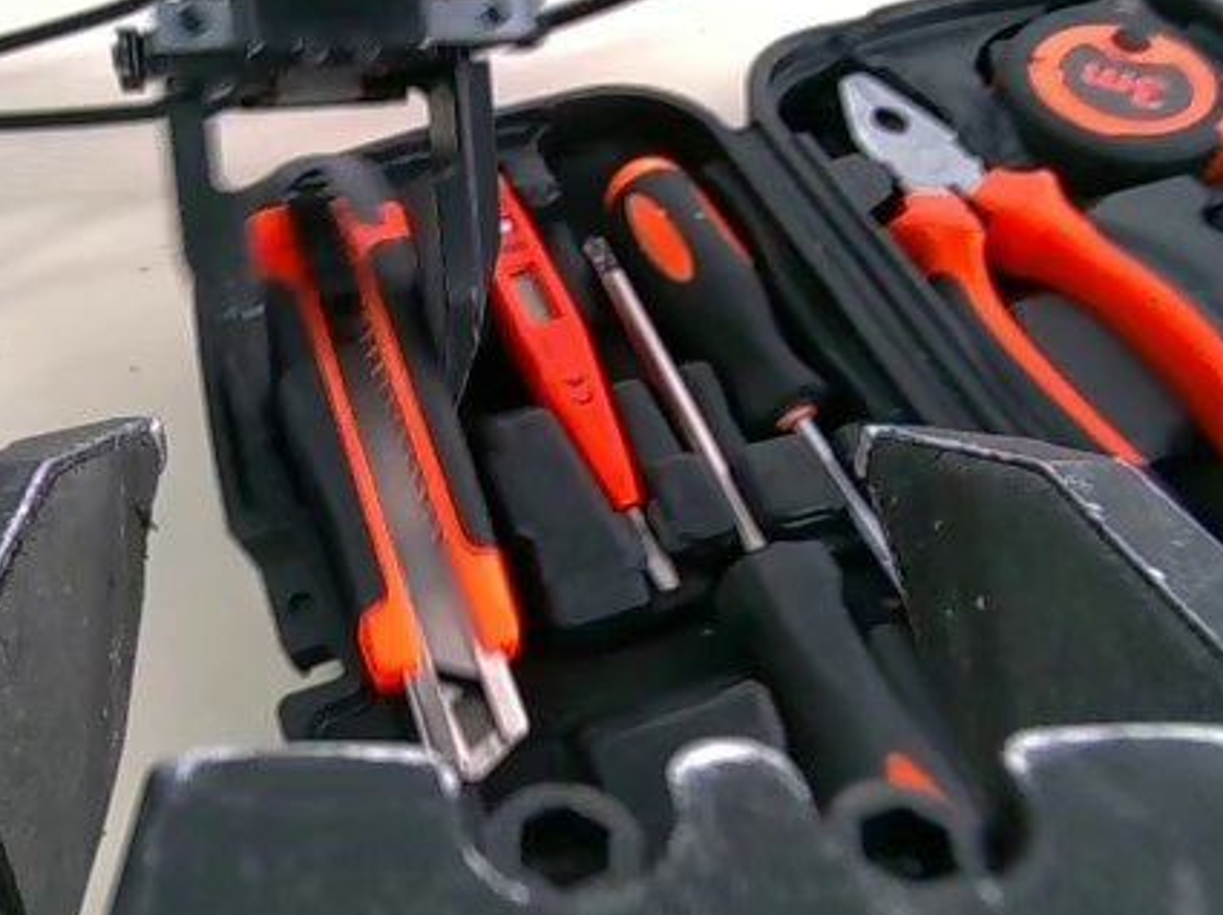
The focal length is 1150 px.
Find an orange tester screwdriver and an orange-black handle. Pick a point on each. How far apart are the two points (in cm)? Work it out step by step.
Orange tester screwdriver: at (539, 315), depth ~ 26.2 cm
Orange-black handle: at (933, 228), depth ~ 26.3 cm
Gap in the image plane ~ 9.3 cm
Depth gap = 26.3 - 26.2 = 0.1 cm
Distance = sqrt(gap in the image plane**2 + depth gap**2) = sqrt(9.3**2 + 0.1**2) = 9.3 cm
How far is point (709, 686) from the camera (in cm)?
21.6
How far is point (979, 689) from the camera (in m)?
0.09
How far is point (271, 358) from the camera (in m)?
0.25
